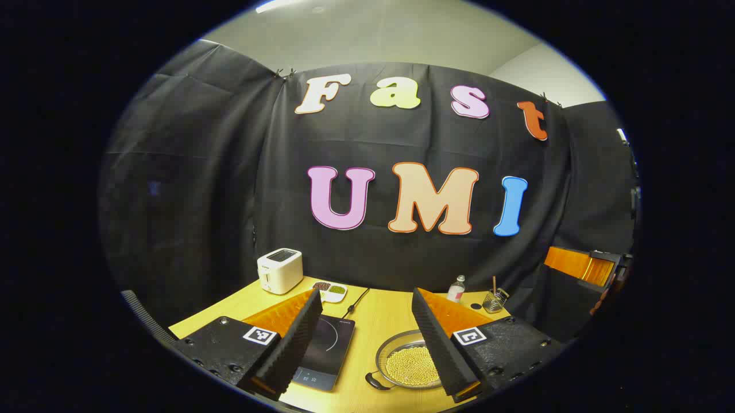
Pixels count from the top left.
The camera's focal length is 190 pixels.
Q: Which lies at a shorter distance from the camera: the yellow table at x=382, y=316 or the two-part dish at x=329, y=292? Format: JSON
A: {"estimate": "yellow table"}
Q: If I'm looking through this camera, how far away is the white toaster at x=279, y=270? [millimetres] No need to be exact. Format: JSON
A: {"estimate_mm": 610}
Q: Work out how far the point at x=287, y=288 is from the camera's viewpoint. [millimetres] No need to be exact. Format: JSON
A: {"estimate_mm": 646}
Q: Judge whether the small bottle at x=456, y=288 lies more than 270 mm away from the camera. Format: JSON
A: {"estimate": true}
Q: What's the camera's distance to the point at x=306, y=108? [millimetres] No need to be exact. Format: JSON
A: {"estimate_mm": 759}
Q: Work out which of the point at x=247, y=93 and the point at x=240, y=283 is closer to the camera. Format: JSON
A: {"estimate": "point at x=247, y=93"}
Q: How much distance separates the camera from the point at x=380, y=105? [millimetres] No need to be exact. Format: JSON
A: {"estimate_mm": 674}
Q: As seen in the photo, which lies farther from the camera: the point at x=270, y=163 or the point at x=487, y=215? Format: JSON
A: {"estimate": "point at x=270, y=163"}
